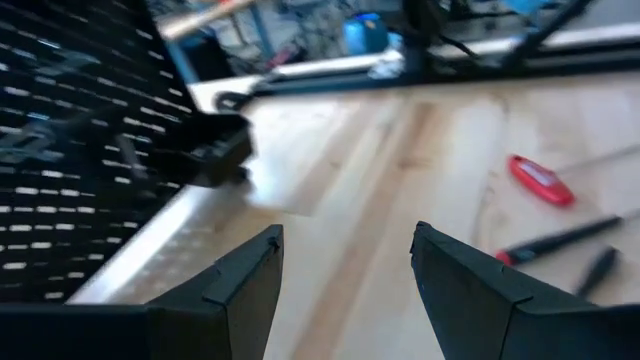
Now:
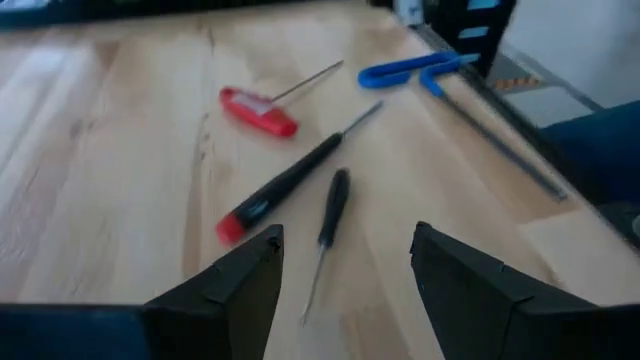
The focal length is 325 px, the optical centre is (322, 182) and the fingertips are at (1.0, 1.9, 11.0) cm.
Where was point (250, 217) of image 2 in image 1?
[518, 257]
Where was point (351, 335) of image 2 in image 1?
out of view
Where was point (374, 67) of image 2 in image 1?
out of view
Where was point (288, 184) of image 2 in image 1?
[552, 243]
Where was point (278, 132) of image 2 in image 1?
[555, 201]
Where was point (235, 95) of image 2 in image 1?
[521, 163]
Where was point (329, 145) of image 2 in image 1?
[604, 224]
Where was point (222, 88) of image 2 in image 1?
[510, 154]
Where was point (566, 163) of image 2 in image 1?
out of view
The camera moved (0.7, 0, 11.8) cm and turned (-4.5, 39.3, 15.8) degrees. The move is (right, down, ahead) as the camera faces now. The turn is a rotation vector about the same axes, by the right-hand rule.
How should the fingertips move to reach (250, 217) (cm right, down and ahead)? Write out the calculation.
Same point in image 1: (518, 257)
Lens distortion: small, but the shift is too small to rely on once the turn is undone
Depth ≈ 17.6 cm
Right of the camera = (x - centre x) × depth / focal length = (250 - 322) × 17.6 / 325 = -3.9 cm
Down from the camera = (y - centre y) × depth / focal length = (217 - 182) × 17.6 / 325 = 1.9 cm
Offset = (right, down, depth) - fingertips = (-3.9, 1.9, 17.6) - (1.0, 1.9, 11.0) = (-4.9, 0.0, 6.6) cm
Between the fingers? no
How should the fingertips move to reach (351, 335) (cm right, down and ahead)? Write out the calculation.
Same point in image 1: out of view, so can't triangulate
Depth ≈ 14.6 cm
Right of the camera = (x - centre x) × depth / focal length = (351 - 322) × 14.6 / 325 = 1.3 cm
Down from the camera = (y - centre y) × depth / focal length = (335 - 182) × 14.6 / 325 = 6.9 cm
Offset = (right, down, depth) - fingertips = (1.3, 6.9, 14.6) - (1.0, 1.9, 11.0) = (0.3, 5.0, 3.6) cm
Between the fingers? no
